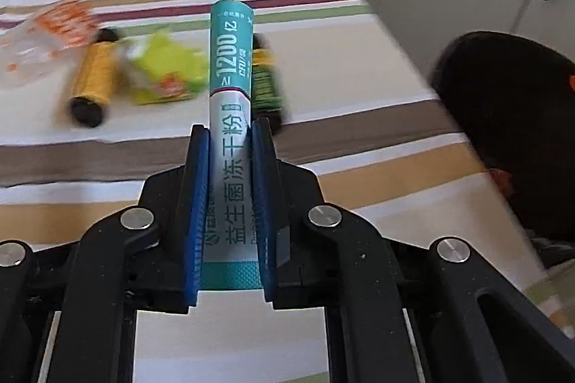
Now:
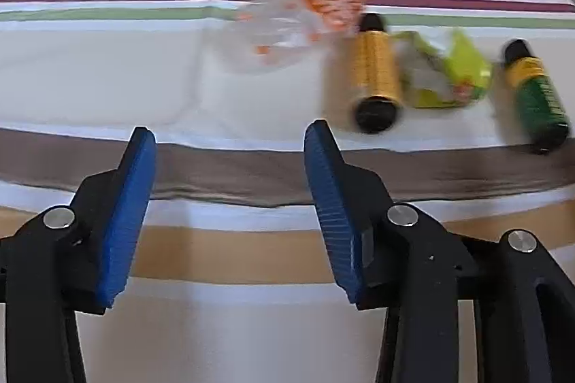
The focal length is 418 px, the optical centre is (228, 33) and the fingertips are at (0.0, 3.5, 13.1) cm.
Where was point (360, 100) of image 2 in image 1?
[70, 100]
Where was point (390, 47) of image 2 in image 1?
[110, 55]
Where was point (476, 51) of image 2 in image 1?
[184, 50]
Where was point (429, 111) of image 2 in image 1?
[149, 107]
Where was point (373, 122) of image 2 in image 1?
[88, 118]
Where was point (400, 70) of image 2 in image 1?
[116, 73]
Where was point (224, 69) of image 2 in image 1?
out of view
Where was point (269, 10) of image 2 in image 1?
[18, 35]
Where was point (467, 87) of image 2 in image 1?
[176, 82]
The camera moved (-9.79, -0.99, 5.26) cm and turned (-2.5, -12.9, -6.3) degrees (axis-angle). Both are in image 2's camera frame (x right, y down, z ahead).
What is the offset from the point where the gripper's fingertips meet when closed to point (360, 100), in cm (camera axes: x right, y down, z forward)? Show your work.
Match in image 1: (70, 100)
Lens distortion: too large to triangulate
Estimated depth ≈ 17.9 cm
Right of the camera ≈ 5.9 cm
Down from the camera ≈ 3.0 cm
From the fingertips = (right, down, depth) - fingertips = (5.9, 3.0, 17.9) - (0.0, 3.5, 13.1) = (5.9, -0.5, 4.8) cm
Would the fingertips close on that exact spot? no
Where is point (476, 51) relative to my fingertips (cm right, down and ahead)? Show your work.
Match in image 1: (184, 50)
Lens distortion: too large to triangulate
Estimated depth ≈ 18.7 cm
Right of the camera ≈ 12.7 cm
Down from the camera ≈ 0.9 cm
From the fingertips = (right, down, depth) - fingertips = (12.7, 0.9, 18.7) - (0.0, 3.5, 13.1) = (12.7, -2.6, 5.6) cm
Would the fingertips close on that exact spot? no
